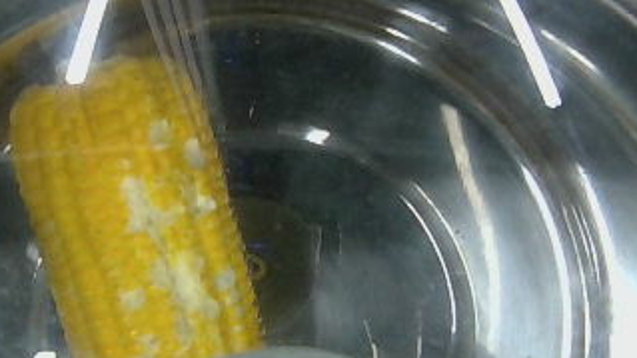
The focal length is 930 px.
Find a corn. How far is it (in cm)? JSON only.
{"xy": [138, 225], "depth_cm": 22.3}
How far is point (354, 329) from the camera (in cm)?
28.9
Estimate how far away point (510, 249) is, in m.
0.264
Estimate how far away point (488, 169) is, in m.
0.257
